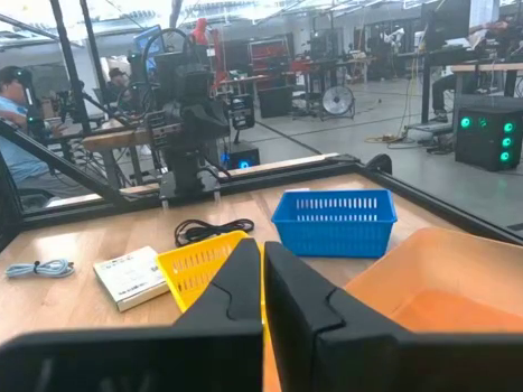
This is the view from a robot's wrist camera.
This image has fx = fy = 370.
[INFO] the blue basket located at column 334, row 223 sideways distance from gripper: Right by 10.6 cm.
[INFO] the blue basket located at column 334, row 223 range from camera: 44.6 cm.
